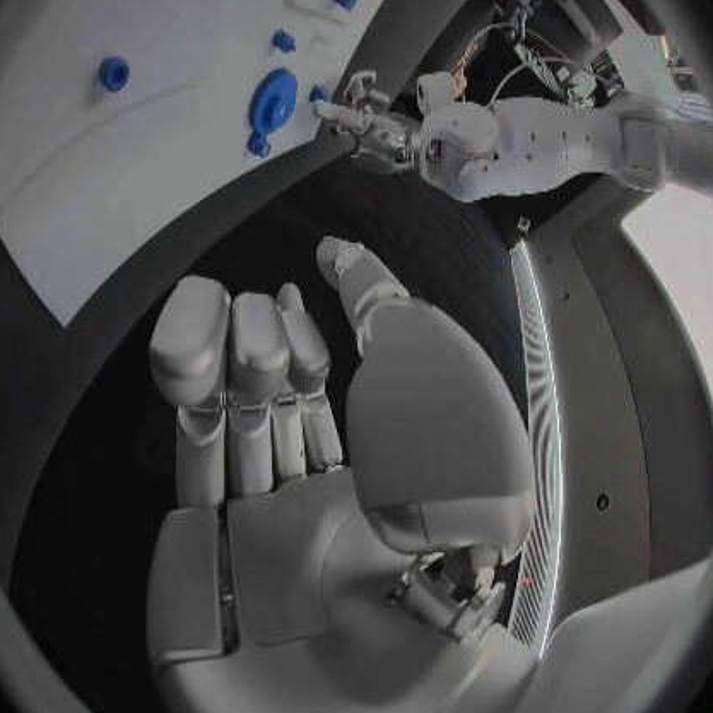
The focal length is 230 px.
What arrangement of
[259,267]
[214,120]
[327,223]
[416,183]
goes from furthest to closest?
[416,183]
[327,223]
[259,267]
[214,120]

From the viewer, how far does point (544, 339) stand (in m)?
1.442

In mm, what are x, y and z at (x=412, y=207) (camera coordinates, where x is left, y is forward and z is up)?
(-356, 1273, 727)

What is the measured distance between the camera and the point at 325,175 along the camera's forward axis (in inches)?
37.75

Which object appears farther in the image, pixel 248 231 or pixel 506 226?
pixel 506 226

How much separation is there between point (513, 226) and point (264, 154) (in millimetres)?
2881

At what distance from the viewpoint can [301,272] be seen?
0.767 metres

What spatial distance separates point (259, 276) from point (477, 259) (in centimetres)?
158.2

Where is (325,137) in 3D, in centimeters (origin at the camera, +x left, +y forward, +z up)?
(5.5, 35.5, 33.2)

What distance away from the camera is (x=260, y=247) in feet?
2.321

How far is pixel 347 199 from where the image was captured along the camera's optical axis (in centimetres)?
98.8

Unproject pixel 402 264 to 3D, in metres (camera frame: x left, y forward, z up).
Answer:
(-0.223, 1.048, 0.351)

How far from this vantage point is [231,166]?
0.614ft

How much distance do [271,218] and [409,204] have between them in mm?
888

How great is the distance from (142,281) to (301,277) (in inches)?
24.08

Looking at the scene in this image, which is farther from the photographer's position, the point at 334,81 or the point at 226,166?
the point at 334,81

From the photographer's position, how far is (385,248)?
101.8cm

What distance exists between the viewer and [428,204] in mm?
1396

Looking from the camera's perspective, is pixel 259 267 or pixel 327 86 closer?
pixel 327 86

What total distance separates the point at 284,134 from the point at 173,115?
0.574ft

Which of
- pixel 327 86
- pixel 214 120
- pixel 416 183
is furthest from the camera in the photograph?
pixel 416 183

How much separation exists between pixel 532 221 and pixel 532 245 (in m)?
0.248

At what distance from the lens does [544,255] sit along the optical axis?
1.769m
